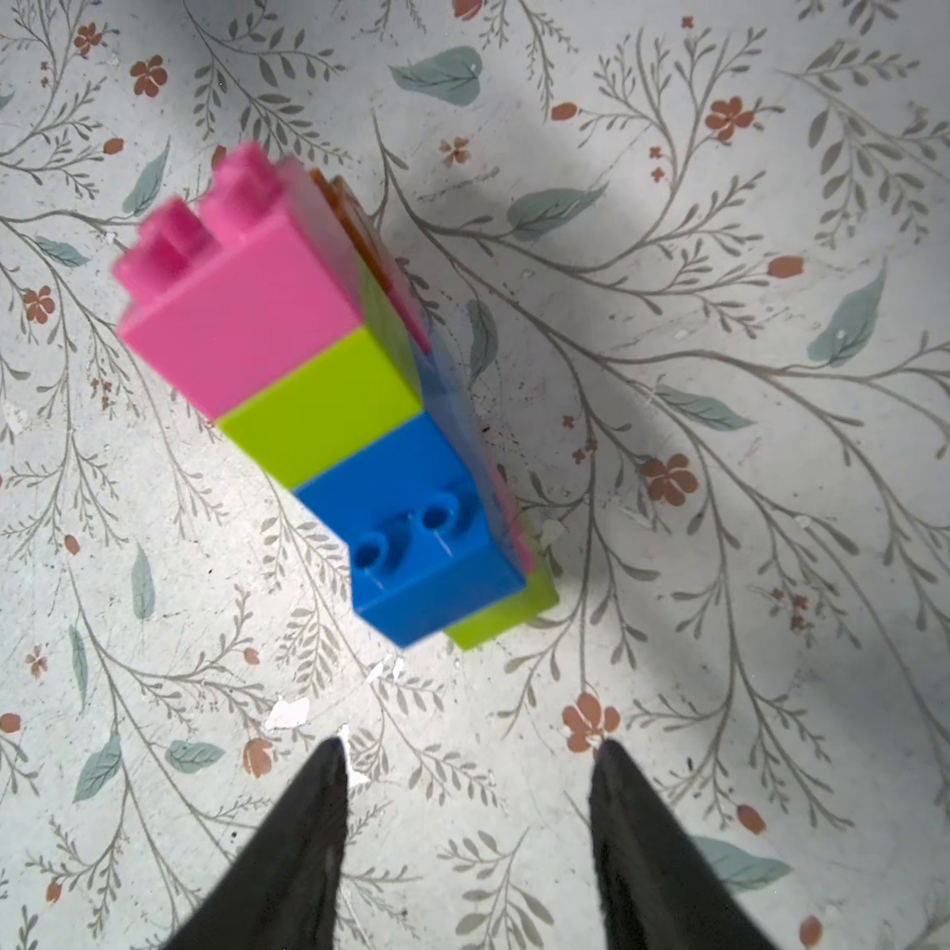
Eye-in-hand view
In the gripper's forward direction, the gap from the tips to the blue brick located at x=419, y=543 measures 2.4cm.
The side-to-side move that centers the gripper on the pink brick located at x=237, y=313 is 3.7cm left.
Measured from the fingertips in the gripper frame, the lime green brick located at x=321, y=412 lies 2.7cm left, 5.4cm up and 2.3cm forward.
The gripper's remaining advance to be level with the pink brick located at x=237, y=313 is 2.0cm.
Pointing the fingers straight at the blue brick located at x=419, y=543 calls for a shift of 1.2cm left and 2.8cm up.
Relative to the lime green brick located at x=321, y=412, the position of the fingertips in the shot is lower.
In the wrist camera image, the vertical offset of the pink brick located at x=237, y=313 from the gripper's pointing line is 7.1cm up.
